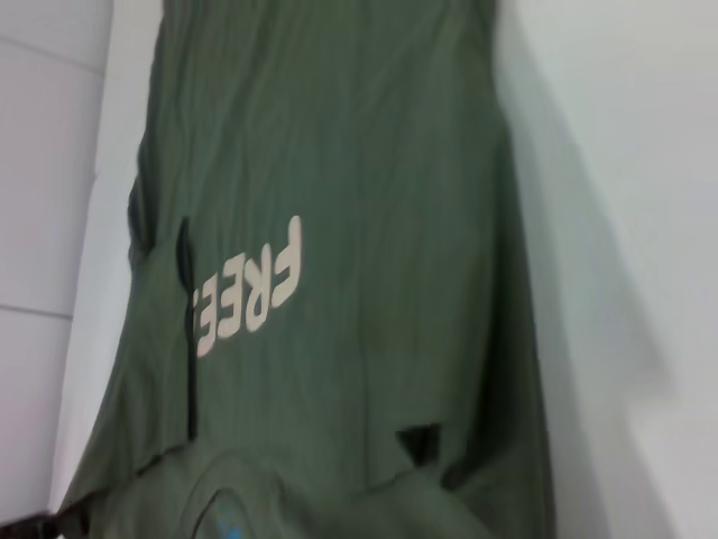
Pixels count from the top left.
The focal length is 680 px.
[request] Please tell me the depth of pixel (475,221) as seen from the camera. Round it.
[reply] It's 25 cm away.
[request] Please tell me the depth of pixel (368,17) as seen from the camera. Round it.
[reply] It's 35 cm away.
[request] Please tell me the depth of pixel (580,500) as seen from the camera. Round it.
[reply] It's 21 cm away.
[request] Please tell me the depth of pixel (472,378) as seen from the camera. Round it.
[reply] It's 24 cm away.
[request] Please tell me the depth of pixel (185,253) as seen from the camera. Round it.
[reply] It's 54 cm away.
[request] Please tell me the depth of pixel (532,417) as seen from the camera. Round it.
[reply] It's 22 cm away.
